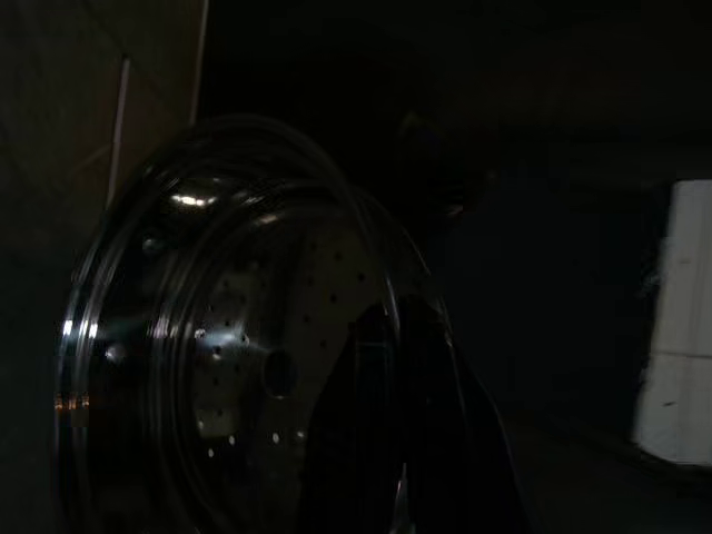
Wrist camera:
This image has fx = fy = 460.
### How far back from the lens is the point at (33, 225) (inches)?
about 12 inches

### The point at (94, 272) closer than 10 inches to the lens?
yes

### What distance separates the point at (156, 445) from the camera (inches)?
about 8 inches

